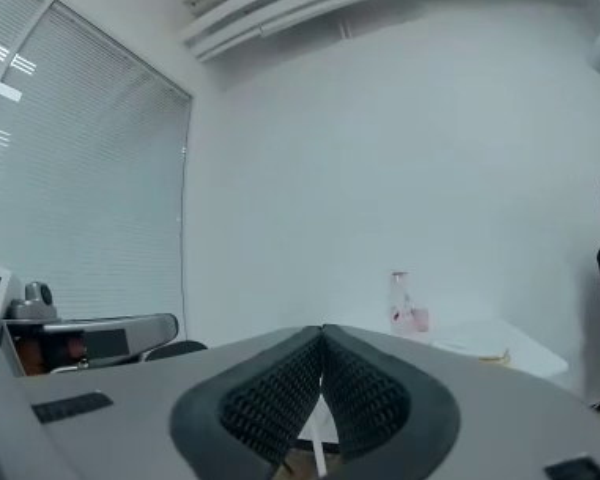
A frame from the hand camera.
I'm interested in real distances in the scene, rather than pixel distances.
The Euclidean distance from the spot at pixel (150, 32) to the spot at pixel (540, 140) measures 252.5 centimetres.
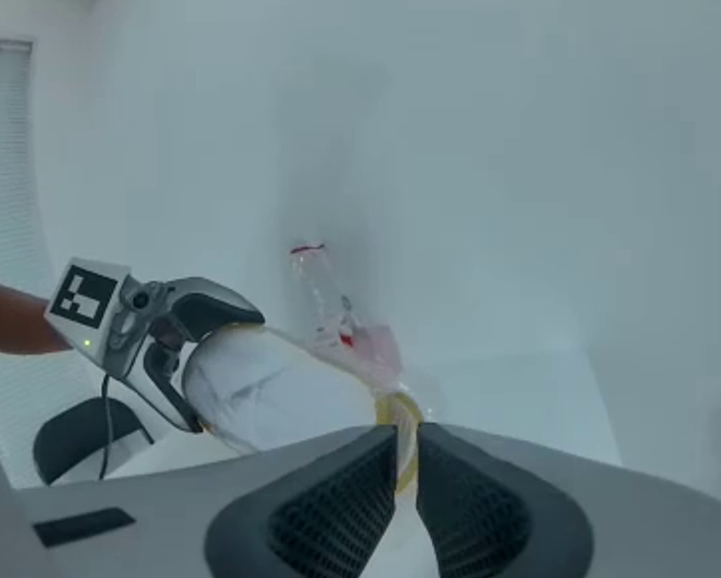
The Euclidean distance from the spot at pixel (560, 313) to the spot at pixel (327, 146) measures 51.2 centimetres.
